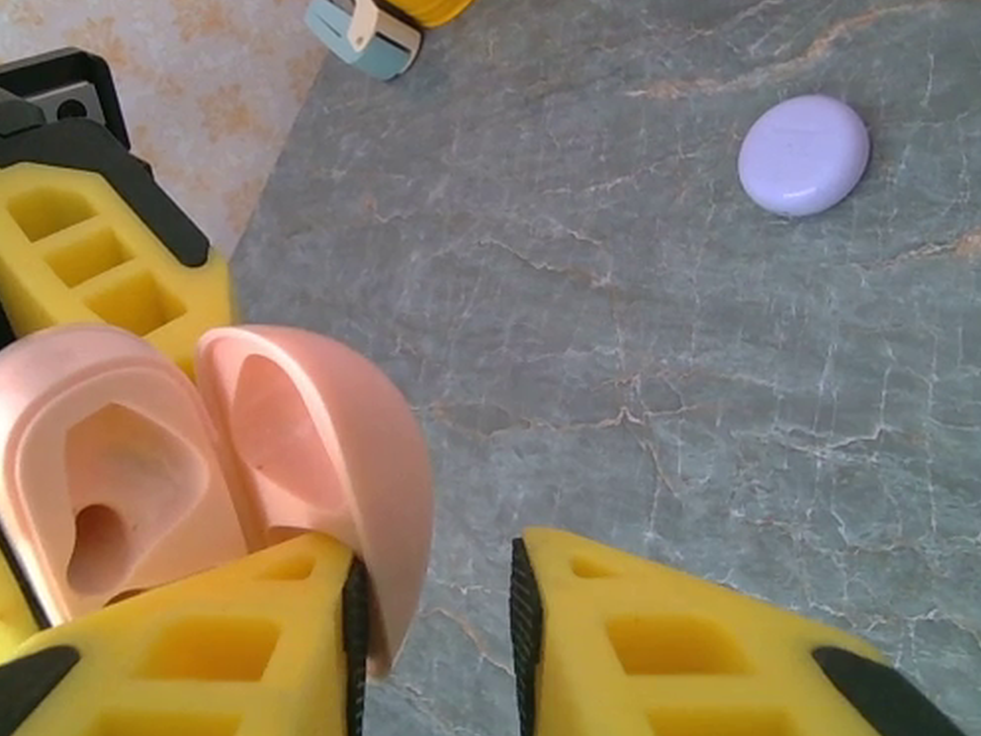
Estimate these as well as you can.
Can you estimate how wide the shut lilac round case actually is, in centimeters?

4.8

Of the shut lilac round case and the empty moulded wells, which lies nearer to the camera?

empty moulded wells

